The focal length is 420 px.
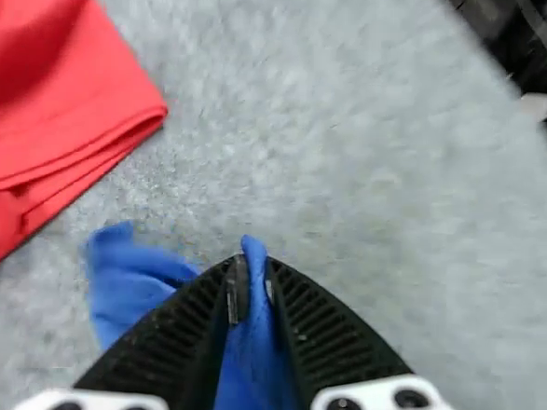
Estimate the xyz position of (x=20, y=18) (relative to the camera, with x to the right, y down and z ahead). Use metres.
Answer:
(-0.101, -0.074, 0.167)

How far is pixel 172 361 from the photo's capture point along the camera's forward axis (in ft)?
0.285

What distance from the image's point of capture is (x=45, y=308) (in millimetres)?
176

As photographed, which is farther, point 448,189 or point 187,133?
point 448,189

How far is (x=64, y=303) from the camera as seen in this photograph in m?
0.178

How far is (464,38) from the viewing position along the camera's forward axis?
255 millimetres

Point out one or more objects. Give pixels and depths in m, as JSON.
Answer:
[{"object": "blue shirt", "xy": [250, 354], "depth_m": 0.122}, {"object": "red shirt", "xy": [49, 101], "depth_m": 0.178}]

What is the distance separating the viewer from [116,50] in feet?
0.605

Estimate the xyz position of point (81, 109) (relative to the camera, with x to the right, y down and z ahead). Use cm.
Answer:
(-8.1, -4.0, 17.8)

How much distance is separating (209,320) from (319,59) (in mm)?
166

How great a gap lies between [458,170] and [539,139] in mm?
66

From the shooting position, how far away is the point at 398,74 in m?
0.239

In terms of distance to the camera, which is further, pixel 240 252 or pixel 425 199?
pixel 425 199

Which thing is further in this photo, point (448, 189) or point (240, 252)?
point (448, 189)

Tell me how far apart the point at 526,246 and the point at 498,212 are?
2.9cm

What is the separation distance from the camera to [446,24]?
0.252 metres

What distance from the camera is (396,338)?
0.758ft

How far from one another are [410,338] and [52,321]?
0.178 metres
